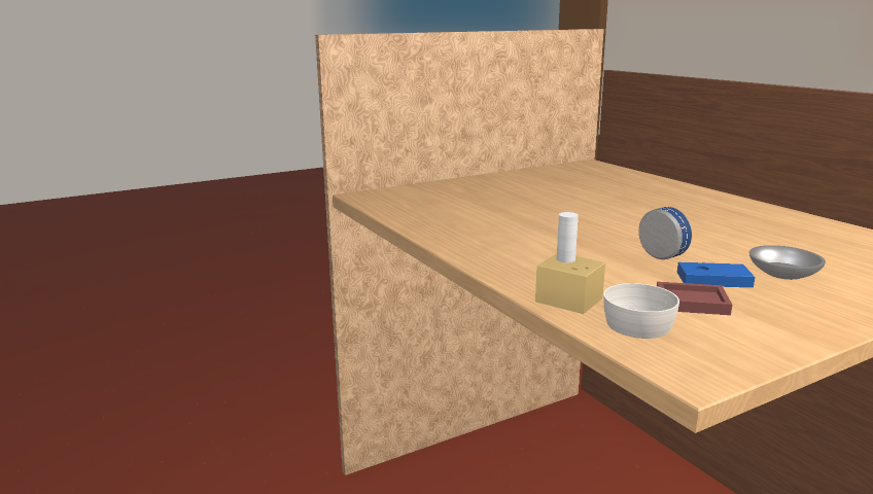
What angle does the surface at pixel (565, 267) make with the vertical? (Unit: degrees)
87
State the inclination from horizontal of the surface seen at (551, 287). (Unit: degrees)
90
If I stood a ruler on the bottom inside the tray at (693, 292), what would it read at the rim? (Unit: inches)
0.3
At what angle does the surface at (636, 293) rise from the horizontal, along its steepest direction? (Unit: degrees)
83
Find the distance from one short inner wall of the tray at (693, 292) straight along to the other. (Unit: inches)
3.0
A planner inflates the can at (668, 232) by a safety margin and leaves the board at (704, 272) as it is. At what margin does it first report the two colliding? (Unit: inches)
1.3
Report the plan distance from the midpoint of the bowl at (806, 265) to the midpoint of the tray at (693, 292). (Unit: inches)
8.5
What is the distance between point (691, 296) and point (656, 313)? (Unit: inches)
6.1
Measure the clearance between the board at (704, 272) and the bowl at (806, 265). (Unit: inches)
0.6
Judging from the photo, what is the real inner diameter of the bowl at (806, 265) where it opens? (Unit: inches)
3.8
